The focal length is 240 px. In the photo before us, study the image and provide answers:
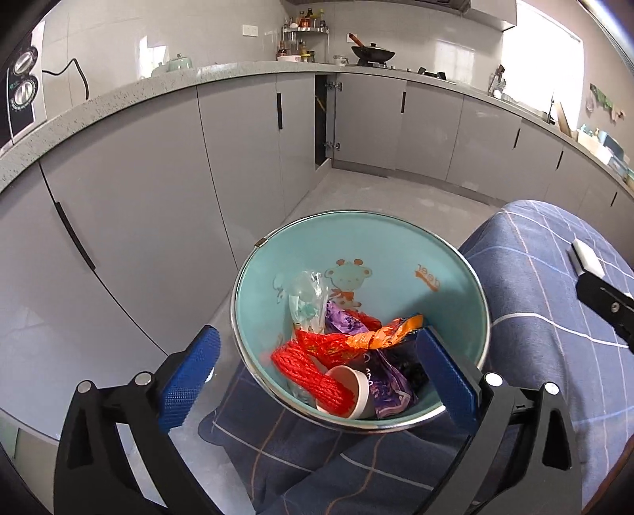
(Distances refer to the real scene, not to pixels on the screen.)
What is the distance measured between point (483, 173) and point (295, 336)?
5.696 ft

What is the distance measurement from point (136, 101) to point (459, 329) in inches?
22.86

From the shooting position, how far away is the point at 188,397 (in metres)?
0.07

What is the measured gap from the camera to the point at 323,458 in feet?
0.82

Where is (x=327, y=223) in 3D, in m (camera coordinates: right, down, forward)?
(0.011, -0.042, 0.272)

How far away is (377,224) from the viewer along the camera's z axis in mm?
270

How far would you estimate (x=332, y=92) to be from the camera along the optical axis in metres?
1.34

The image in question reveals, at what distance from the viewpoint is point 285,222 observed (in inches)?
47.60

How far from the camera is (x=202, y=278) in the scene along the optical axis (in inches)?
26.33

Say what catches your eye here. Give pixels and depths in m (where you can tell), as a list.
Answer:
- cabinets (159, 190): 0.434 m
- red net (313, 374)
- bin (400, 254): 0.277 m

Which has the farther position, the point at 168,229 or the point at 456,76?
the point at 456,76

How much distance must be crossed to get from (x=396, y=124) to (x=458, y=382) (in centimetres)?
166.8

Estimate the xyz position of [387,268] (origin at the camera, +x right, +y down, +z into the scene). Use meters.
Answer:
(0.088, 0.010, 0.299)

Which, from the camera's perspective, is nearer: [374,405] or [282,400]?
[282,400]

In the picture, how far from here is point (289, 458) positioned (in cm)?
25.2

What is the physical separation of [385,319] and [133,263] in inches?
19.70

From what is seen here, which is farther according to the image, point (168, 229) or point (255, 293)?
point (168, 229)

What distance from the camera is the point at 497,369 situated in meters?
0.13
